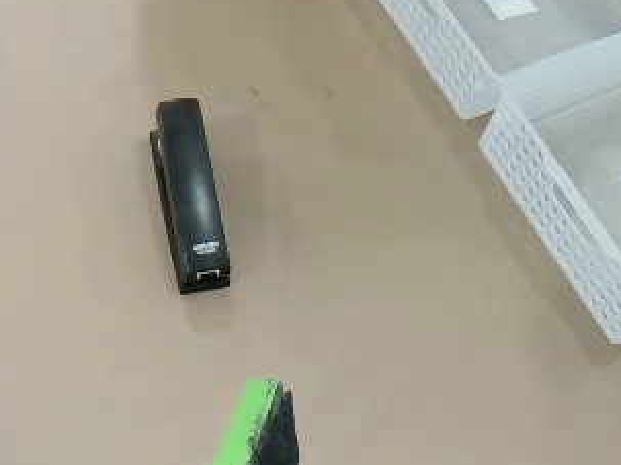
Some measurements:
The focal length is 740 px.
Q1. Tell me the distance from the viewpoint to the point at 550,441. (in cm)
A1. 47.4cm

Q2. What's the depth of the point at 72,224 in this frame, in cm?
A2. 46.7cm

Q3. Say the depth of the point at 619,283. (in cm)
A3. 47.2cm

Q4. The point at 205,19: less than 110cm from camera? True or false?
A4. true

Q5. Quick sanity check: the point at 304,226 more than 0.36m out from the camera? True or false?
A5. true

